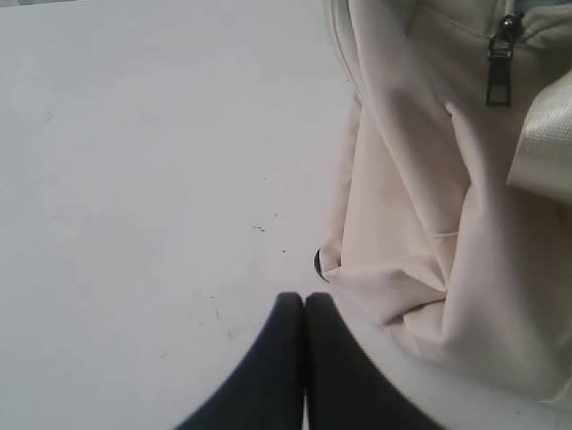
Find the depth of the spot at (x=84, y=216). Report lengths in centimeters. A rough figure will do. 36 centimeters.
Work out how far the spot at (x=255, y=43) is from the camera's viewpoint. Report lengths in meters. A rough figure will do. 0.53 meters.
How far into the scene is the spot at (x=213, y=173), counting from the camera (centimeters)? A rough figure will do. 38 centimeters.
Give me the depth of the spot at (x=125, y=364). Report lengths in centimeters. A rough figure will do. 27 centimeters.
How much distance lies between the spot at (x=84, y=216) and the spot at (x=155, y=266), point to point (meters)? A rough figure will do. 0.08 meters.
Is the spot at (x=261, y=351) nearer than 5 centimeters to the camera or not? No.
